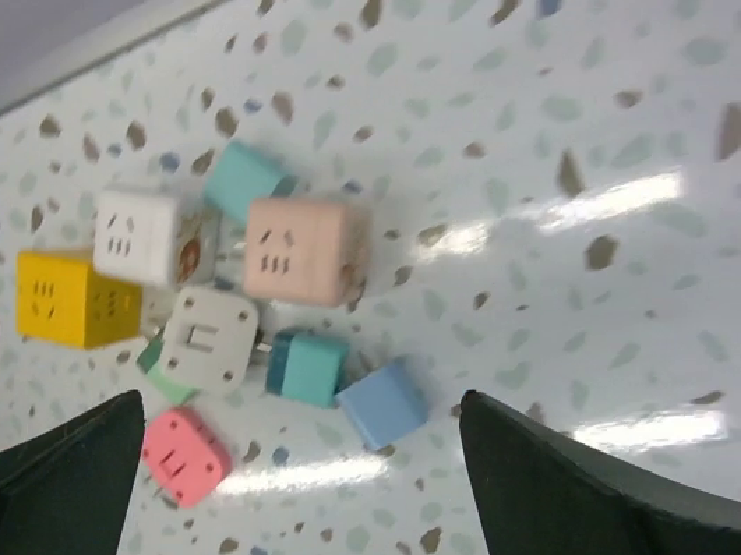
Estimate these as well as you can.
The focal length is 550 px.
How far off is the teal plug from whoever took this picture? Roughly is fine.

34 centimetres.

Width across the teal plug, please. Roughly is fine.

5 centimetres.

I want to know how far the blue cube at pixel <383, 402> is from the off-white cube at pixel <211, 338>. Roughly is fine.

12 centimetres.

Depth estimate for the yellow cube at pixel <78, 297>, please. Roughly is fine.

35 centimetres.

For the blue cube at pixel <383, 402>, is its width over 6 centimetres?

No.

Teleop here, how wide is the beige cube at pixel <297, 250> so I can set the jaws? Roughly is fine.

8 centimetres.

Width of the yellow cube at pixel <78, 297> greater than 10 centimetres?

No.

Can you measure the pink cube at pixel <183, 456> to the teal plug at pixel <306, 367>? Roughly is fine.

12 centimetres.

